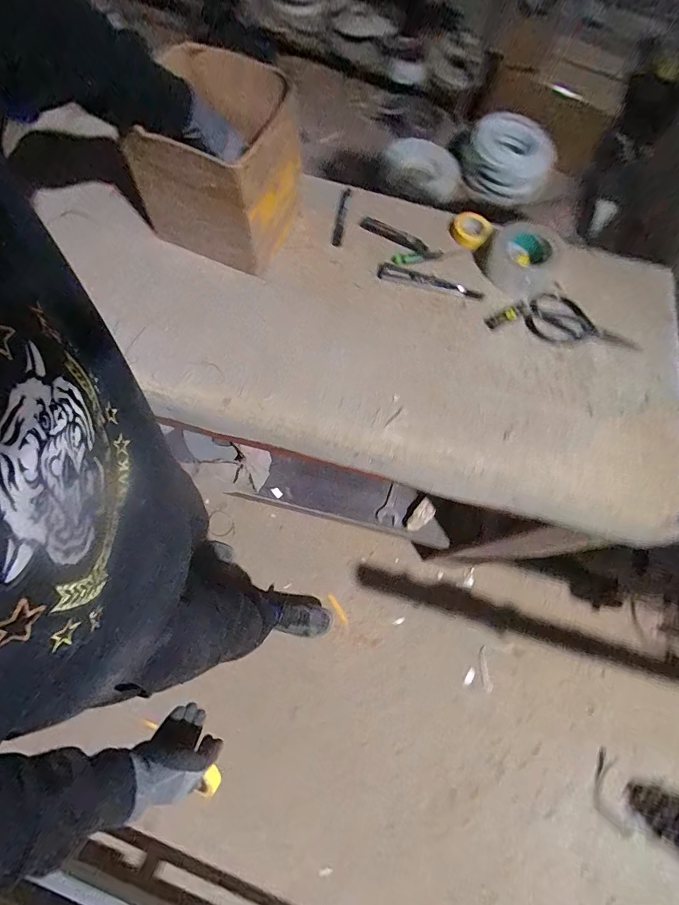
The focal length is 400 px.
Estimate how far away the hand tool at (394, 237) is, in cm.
70.3
